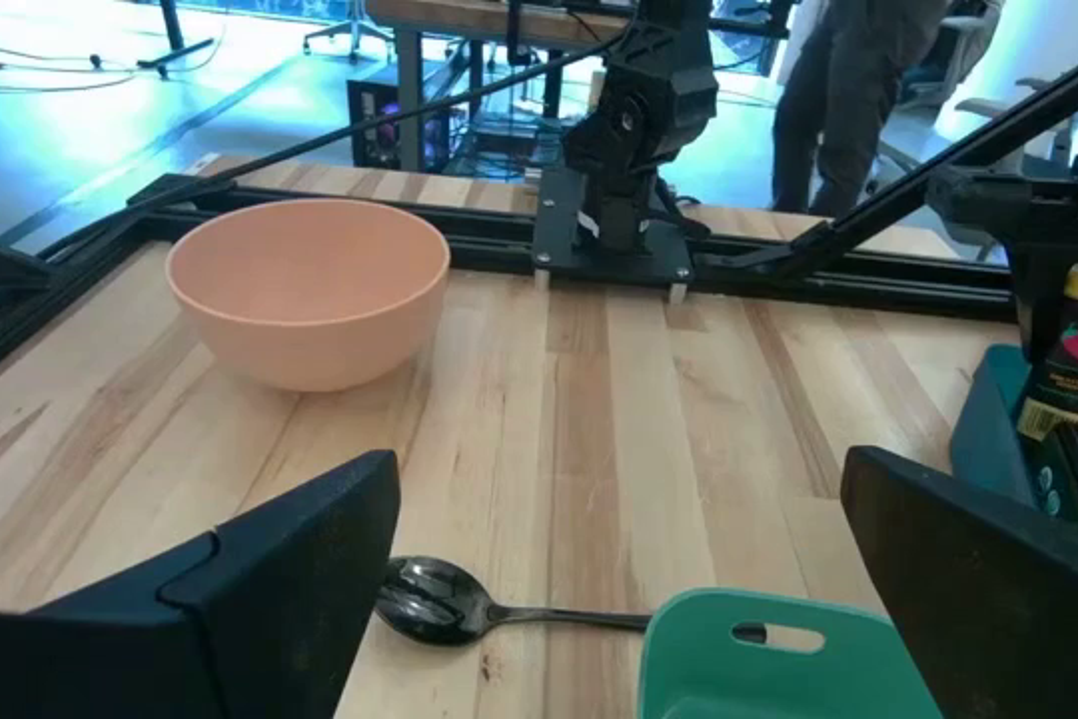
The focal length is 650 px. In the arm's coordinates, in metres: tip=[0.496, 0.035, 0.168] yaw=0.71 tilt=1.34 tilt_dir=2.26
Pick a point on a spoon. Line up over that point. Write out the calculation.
Spoon: at (454, 598)
Going straight down, the gripper lands: below the image
Offset right in the image ≈ -0.047 m
Offset up in the image ≈ 0.089 m
Image right, in the arm's axes = (cos(yaw), sin(yaw)) = (cos(0.71), sin(0.71)) = (0.758, 0.652)
Image up, in the arm's axes = (-sin(yaw), cos(yaw)) = (-0.652, 0.758)
Move = offset right * image right + offset up * image up = -0.047 * (0.758, 0.652) + 0.089 * (-0.652, 0.758) = (-0.094, 0.037) m
New position = tip + move = (0.496, 0.035) + (-0.094, 0.037) = (0.402, 0.072) m
Distance to move = sqrt((-0.094)^2 + 0.037^2) = 0.101 m
Already lined up (within 0.02 m)? 0.101 >= 0.02, so no
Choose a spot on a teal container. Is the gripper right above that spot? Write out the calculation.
Teal container: at (779, 650)
Going straight down, the gripper lands: below the image
Offset right in the image ≈ 0.076 m
Offset up in the image ≈ 0.060 m
Image right, in the arm's axes = (cos(yaw), sin(yaw)) = (cos(0.71), sin(0.71)) = (0.758, 0.652)
Image up, in the arm's axes = (-sin(yaw), cos(yaw)) = (-0.652, 0.758)
Move = offset right * image right + offset up * image up = 0.076 * (0.758, 0.652) + 0.060 * (-0.652, 0.758) = (0.018, 0.095) m
New position = tip + move = (0.496, 0.035) + (0.018, 0.095) = (0.514, 0.130) m
Distance to move = sqrt(0.018^2 + 0.095^2) = 0.097 m
Lined up (within 0.02 m)? 0.097 >= 0.02, so no
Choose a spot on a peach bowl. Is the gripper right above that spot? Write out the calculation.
Peach bowl: at (310, 290)
Going straight down, the gripper lands: below the image
Offset right in the image ≈ -0.173 m
Offset up in the image ≈ 0.298 m
Image right, in the arm's axes = (cos(yaw), sin(yaw)) = (cos(0.71), sin(0.71)) = (0.758, 0.652)
Image up, in the arm's axes = (-sin(yaw), cos(yaw)) = (-0.652, 0.758)
Move = offset right * image right + offset up * image up = -0.173 * (0.758, 0.652) + 0.298 * (-0.652, 0.758) = (-0.325, 0.113) m
New position = tip + move = (0.496, 0.035) + (-0.325, 0.113) = (0.171, 0.148) m
Distance to move = sqrt((-0.325)^2 + 0.113^2) = 0.344 m
Lined up (within 0.02 m)? 0.344 >= 0.02, so no
